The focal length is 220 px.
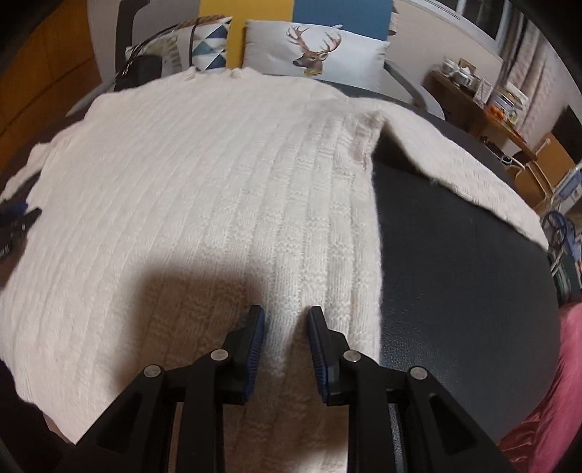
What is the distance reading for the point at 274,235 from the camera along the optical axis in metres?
0.140

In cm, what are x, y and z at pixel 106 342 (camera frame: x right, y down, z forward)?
(-11.1, 5.4, 9.6)

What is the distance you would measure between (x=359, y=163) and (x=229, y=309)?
6.18 inches

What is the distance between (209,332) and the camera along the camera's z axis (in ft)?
0.365

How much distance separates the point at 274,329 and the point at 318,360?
40 mm

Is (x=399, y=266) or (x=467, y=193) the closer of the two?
(x=399, y=266)

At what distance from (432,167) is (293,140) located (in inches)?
6.47

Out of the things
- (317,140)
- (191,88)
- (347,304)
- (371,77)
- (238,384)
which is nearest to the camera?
(238,384)

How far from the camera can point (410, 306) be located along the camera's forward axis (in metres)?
0.144

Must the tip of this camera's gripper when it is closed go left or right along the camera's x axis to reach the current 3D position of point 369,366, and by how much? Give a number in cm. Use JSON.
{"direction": "right", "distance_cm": 2.9}

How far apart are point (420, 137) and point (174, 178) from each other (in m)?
0.276

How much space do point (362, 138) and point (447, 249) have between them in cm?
13.0

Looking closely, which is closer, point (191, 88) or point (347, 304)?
point (347, 304)

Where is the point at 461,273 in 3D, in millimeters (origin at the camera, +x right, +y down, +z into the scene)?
(159, 18, 158)

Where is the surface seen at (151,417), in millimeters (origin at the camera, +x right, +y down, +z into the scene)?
(-40, 48, 43)

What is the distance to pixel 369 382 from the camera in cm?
6.2

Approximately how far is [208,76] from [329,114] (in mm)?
242

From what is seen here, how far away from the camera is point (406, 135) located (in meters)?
0.199

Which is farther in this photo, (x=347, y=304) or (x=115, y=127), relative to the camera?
(x=115, y=127)

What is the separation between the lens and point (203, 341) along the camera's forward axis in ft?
0.355

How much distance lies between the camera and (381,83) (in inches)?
23.19

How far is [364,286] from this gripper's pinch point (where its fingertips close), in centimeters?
5.0

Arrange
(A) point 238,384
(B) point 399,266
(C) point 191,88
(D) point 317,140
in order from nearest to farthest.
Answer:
(A) point 238,384
(B) point 399,266
(D) point 317,140
(C) point 191,88

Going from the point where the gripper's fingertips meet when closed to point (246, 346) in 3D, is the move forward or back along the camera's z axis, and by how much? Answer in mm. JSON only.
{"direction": "back", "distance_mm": 47}

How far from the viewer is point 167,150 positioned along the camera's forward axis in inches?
7.08

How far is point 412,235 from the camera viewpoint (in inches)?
6.79

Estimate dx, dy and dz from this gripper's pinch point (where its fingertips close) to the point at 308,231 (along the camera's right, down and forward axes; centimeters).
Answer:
(1.3, -5.1, 1.6)
